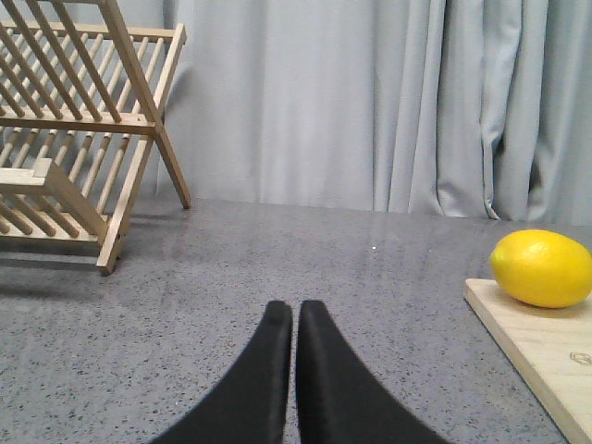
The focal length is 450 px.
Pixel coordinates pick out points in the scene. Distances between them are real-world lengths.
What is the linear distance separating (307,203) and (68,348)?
50.5 centimetres

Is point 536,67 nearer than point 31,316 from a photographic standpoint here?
No

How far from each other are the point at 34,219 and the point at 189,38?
0.421m

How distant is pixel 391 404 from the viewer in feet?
0.238

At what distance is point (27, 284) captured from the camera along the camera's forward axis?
1.394 feet

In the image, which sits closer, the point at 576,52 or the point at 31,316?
the point at 31,316

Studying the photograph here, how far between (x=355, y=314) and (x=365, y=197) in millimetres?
397

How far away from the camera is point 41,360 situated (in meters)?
0.312

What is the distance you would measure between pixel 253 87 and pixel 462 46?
0.330 metres

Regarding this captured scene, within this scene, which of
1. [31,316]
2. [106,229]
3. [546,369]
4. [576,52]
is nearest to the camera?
[546,369]

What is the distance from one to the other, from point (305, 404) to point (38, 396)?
0.830 ft

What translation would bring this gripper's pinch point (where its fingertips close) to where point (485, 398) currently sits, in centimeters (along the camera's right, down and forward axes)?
(12.2, 9.2, 18.0)

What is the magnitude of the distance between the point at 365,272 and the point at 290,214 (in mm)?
242

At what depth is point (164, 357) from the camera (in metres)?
0.322

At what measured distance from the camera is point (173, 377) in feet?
0.983

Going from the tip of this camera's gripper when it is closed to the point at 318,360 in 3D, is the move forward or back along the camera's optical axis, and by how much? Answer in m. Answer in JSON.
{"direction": "back", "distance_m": 0.032}

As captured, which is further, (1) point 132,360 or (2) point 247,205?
(2) point 247,205

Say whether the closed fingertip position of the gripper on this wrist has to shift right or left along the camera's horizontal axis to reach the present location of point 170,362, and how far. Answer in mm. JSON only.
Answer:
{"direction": "left", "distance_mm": 87}

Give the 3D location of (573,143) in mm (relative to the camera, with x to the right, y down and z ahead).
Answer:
(455, -98, 755)

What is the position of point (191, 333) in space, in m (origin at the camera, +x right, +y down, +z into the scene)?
(-0.081, 0.101, 0.355)

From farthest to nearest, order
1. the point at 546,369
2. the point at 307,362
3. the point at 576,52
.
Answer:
the point at 576,52 → the point at 546,369 → the point at 307,362

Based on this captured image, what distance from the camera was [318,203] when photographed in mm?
783

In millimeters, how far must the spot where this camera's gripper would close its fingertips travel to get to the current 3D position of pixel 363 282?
366

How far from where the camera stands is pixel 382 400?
0.073 m

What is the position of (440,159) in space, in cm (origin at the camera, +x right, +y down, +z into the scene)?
(23.9, -7.3, 75.7)

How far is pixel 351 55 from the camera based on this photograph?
2.353 ft

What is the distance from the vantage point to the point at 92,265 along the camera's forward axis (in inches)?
18.78
